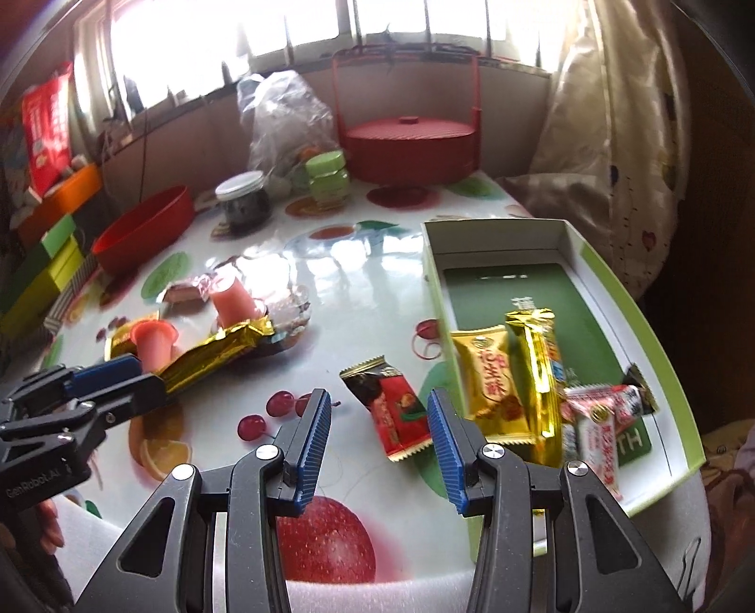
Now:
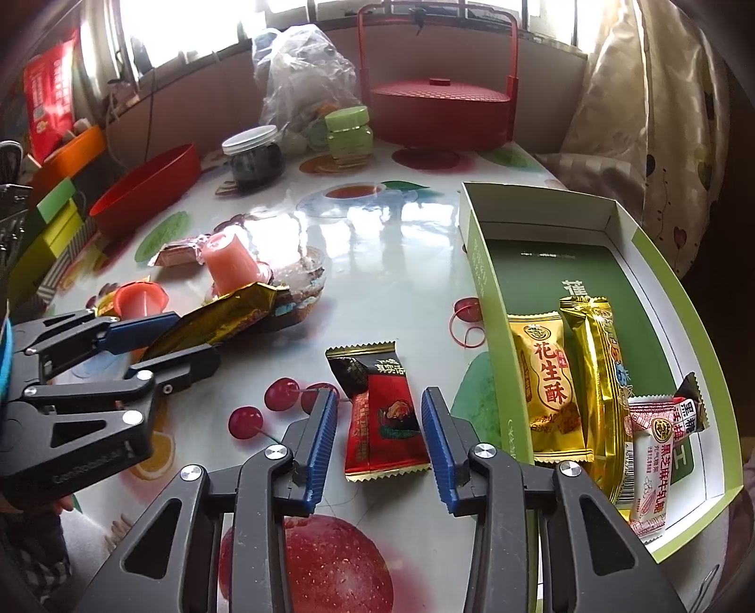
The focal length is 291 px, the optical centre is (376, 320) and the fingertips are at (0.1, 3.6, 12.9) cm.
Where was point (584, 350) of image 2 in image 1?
[526, 353]
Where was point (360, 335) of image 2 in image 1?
[345, 355]
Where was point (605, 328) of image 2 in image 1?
[543, 334]
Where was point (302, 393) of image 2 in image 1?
[296, 402]
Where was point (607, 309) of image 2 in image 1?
[549, 318]
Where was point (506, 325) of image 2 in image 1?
[449, 340]
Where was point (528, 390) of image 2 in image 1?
[474, 387]
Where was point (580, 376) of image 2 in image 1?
[524, 374]
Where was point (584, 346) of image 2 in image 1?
[526, 350]
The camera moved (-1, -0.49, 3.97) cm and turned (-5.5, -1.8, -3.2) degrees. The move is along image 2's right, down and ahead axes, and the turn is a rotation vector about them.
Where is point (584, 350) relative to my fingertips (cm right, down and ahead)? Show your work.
In image 1: (526, 353)
Lens distortion: too large to triangulate
Depth ~ 11.9 cm
Right of the camera ~ 10.5 cm
Down from the camera ~ 1.5 cm
From the fingertips = (right, down, depth) - fingertips = (10.5, 1.5, 11.9) - (0.1, 3.6, 12.9) = (10.4, -2.1, -1.0) cm
If I closed now, would that point be between the fingertips? no
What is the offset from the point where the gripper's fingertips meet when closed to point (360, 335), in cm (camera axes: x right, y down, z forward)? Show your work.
In image 1: (345, 355)
Lens distortion: small
Corrected for the turn = (345, 355) rotated by (5.5, 1.8, 3.2) degrees = (353, 325)
Shift in y = 325 - 335 = -10 px
Pixels from centre = 325 - 320 = 5 px
Depth = (focal length * move down - pixels from centre * move ahead) / shift = (291 * (-0.49) - 5 * 3.97) / (-10) = (-142.59 - 19.85) / (-10) = -162.44 / (-10) = 16.2 cm
Right of the camera = (x - centre x) * depth / focal length = (360 - 376) * 16.2 / 291 = -0.9 cm
Down from the camera = (y - centre y) * depth / focal length = (335 - 320) * 16.2 / 291 = 0.8 cm
From the fingertips = (right, down, depth) - fingertips = (-0.9, 0.8, 16.2) - (0.1, 3.6, 12.9) = (-1.0, -2.8, 3.3) cm
If I closed now, would that point be between the fingertips? no
